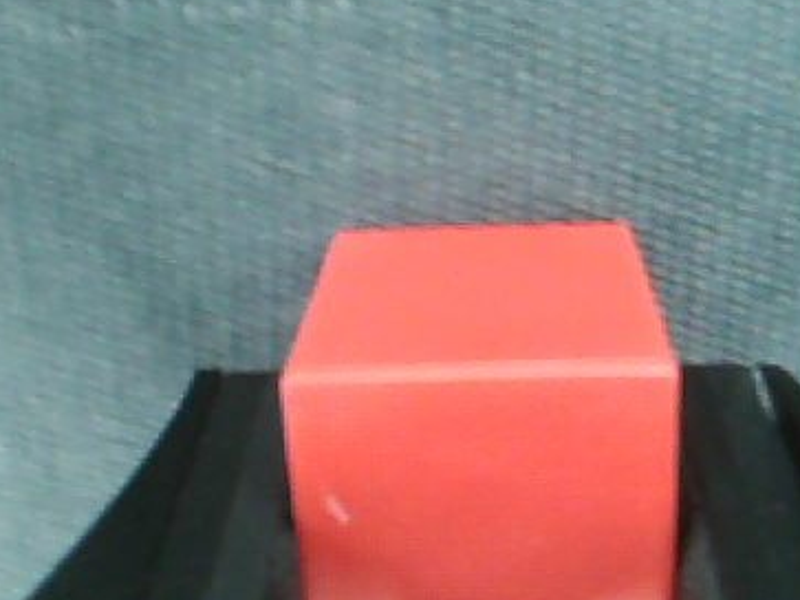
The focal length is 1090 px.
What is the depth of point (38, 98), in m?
0.118
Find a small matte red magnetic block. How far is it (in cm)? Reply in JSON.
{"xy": [483, 380], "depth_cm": 9.1}
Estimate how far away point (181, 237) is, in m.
0.122
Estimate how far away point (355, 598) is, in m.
0.098
